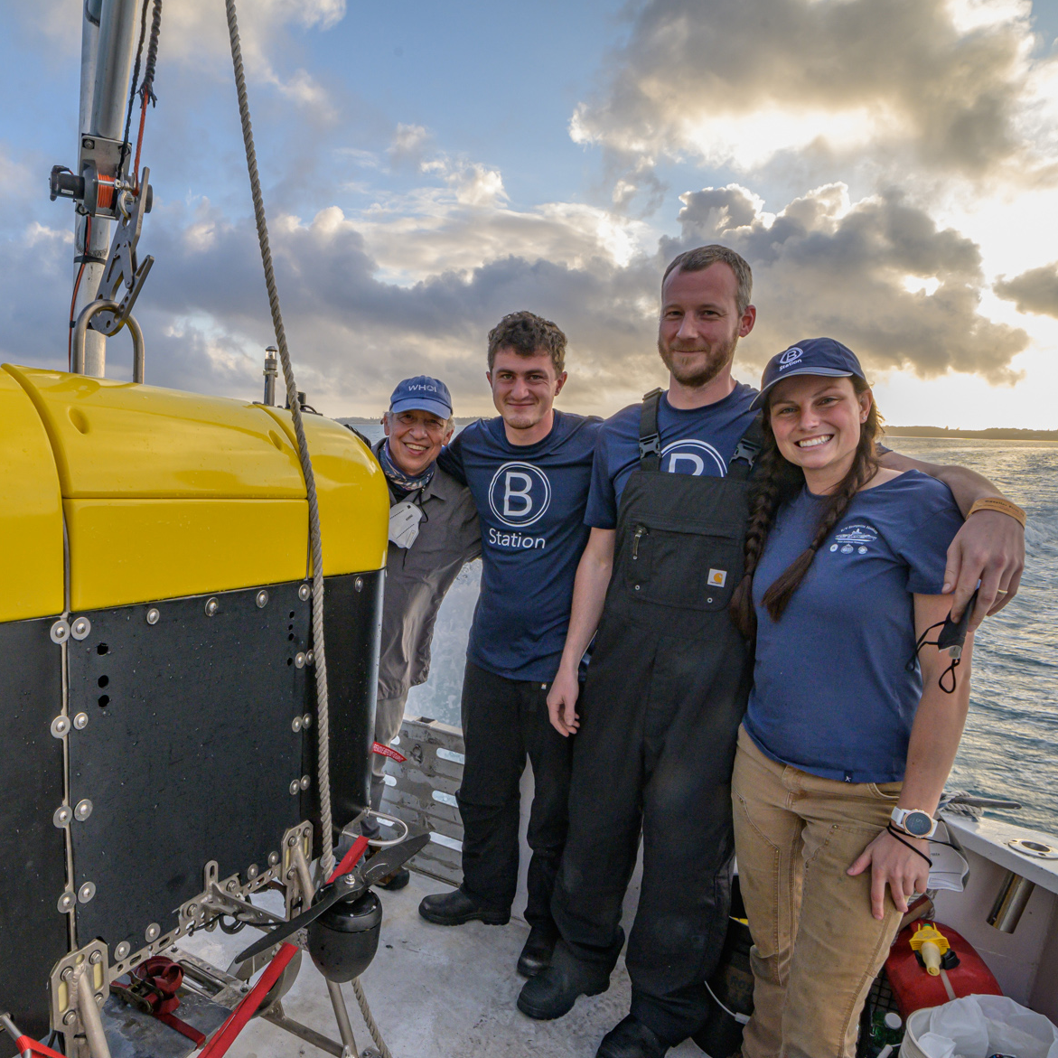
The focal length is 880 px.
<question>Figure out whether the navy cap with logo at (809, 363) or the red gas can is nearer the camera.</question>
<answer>It looks like the navy cap with logo is nearer.</answer>
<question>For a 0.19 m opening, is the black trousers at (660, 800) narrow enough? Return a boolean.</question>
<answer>false</answer>
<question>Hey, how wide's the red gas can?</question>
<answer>Somewhere near 0.25 m.</answer>
